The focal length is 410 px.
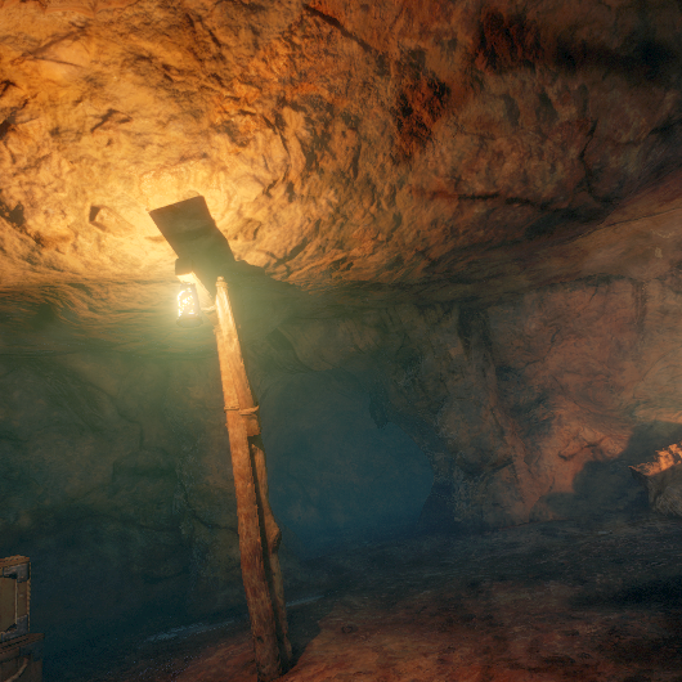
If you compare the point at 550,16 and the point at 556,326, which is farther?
the point at 556,326

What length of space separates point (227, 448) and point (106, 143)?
21.1ft

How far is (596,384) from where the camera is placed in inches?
437

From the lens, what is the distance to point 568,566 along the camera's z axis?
5.39 metres

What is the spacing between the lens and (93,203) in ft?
13.2

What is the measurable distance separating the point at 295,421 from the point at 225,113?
12.3 metres

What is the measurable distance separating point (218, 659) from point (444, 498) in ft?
26.4

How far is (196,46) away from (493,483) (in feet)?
30.7

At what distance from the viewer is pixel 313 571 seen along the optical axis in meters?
8.33

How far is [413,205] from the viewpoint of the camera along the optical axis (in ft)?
17.4

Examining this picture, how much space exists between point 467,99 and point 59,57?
364 cm

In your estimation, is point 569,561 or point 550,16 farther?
point 569,561

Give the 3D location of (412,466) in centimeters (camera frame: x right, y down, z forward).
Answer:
(314, 554, 1768)

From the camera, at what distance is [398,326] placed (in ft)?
31.0

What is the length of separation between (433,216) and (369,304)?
130 inches

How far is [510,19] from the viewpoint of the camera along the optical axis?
3925mm

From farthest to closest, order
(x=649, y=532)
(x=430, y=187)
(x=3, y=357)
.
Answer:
(x=3, y=357) > (x=649, y=532) > (x=430, y=187)

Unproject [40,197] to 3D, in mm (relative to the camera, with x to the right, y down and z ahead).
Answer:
(-2703, -1278, 3856)

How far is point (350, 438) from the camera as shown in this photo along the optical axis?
17510 millimetres

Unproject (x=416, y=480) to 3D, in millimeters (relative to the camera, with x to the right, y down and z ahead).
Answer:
(3274, 6089, 17445)

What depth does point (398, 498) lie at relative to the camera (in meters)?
16.5

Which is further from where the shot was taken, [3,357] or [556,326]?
[556,326]

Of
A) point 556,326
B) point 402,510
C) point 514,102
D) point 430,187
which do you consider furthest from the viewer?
point 402,510
